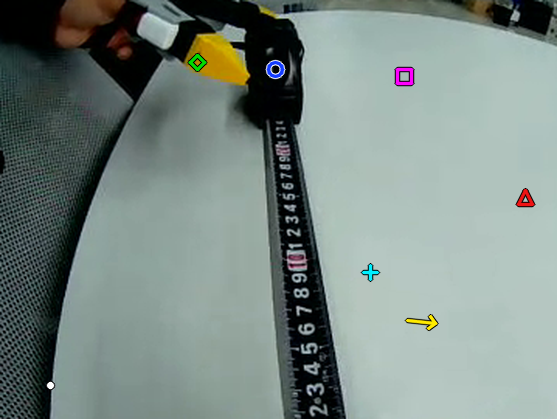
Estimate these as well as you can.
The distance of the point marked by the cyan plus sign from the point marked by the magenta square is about 0.26 m.
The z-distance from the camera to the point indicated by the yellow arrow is 0.15 m.
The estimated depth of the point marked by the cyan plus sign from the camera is 0.18 m.
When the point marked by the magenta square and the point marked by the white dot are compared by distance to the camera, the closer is the point marked by the white dot.
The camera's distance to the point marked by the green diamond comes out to 0.19 m.
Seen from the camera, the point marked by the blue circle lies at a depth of 0.25 m.
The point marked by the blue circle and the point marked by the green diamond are 0.08 m apart.
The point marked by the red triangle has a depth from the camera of 0.21 m.
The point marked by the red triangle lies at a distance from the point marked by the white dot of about 0.38 m.
